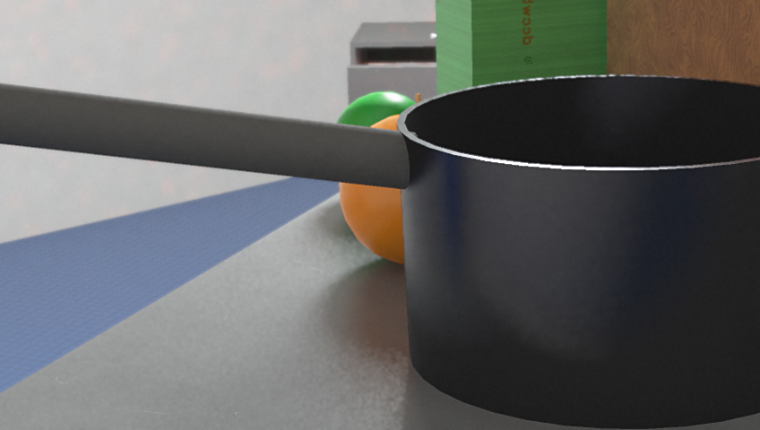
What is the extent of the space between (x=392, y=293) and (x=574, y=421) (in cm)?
16.9

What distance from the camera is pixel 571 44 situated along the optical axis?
93.0 centimetres

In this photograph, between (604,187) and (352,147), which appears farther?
(352,147)

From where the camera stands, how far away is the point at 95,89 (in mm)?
3999

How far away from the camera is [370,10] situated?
14.783 ft

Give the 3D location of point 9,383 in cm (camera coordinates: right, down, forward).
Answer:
(-67.5, 30.8, 302.2)

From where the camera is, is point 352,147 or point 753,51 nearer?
point 352,147

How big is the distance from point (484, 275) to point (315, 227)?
0.267 metres

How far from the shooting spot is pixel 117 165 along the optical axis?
160.65 inches

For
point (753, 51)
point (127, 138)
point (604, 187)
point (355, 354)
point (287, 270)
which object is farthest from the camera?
point (287, 270)

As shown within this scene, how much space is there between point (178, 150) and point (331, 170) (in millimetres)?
57

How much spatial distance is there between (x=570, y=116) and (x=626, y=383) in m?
0.174

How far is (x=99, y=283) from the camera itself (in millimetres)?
3587

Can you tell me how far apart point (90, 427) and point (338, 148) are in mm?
136

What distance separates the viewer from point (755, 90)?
689 millimetres

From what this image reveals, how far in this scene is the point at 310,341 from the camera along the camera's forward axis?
0.684m

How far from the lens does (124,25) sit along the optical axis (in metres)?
4.017

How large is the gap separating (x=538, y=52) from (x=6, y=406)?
41.0 centimetres

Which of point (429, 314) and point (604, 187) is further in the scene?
point (429, 314)

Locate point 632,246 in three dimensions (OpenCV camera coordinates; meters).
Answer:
(0.086, 0.011, 0.567)

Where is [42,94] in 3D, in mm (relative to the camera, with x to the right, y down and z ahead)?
(-121, -43, 596)

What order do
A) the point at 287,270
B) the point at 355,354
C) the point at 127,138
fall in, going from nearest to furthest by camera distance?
the point at 127,138 → the point at 355,354 → the point at 287,270

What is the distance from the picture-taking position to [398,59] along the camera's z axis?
7.429 ft
